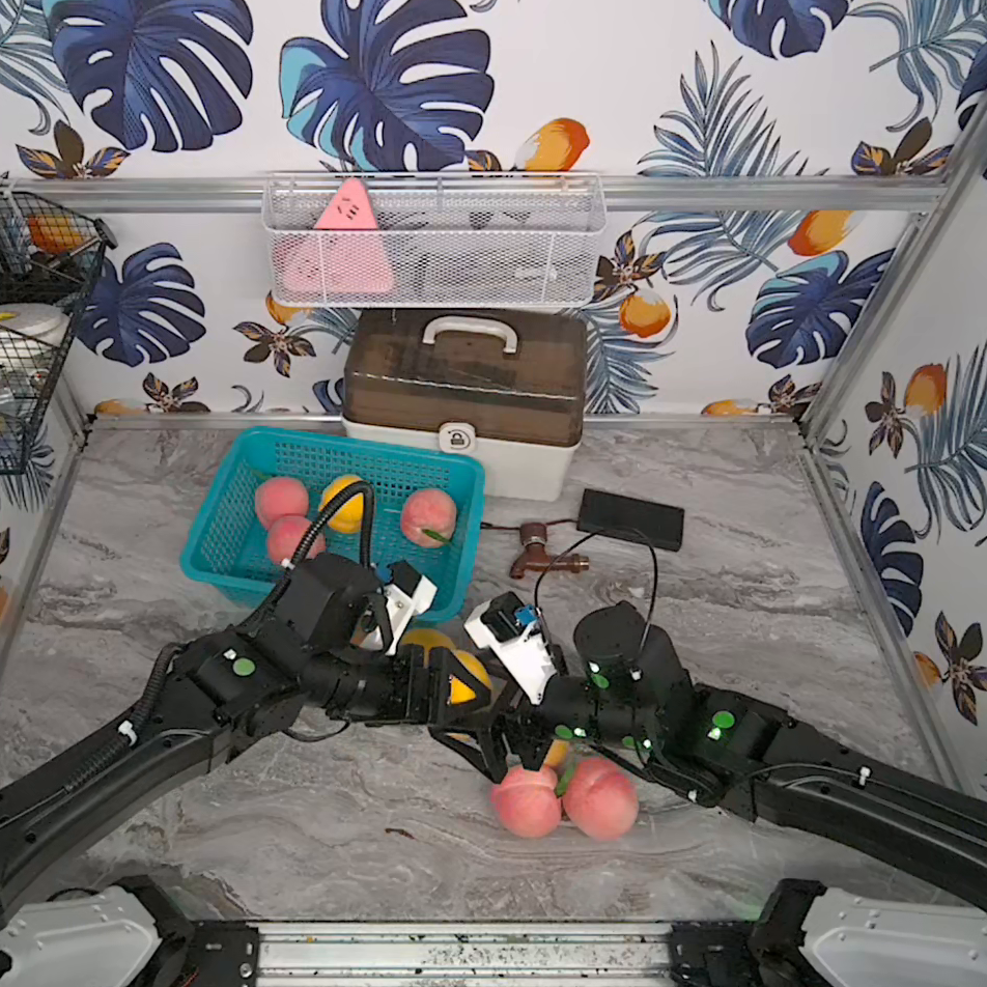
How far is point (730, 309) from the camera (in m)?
1.113
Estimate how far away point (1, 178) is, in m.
0.945
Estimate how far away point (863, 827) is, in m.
0.502
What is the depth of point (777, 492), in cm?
115.2
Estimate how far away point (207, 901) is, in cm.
80.5
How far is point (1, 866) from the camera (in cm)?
42.6
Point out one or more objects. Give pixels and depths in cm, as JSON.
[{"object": "pink peach", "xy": [599, 800], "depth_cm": 80.0}, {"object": "pink peach with leaf", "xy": [283, 496], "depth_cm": 105.6}, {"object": "black battery box", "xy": [620, 516], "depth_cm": 110.0}, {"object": "pink triangle item", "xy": [344, 254], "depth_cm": 90.5}, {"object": "white bowl in basket", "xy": [9, 346], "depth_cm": 81.6}, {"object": "maroon brass faucet", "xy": [535, 536], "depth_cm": 106.9}]
